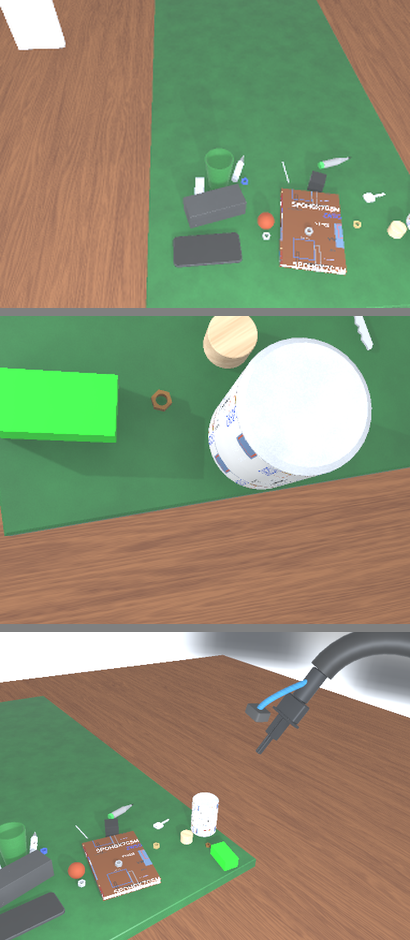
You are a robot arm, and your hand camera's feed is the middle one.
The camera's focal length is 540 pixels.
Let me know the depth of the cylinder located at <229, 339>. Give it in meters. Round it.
Approx. 0.37 m
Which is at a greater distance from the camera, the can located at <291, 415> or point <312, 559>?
Point <312, 559>
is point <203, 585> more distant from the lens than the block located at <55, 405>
Yes
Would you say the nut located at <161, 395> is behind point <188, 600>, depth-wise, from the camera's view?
No
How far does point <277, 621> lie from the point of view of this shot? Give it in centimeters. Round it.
Approx. 123 cm
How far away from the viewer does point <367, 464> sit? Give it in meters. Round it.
Approx. 0.40 m
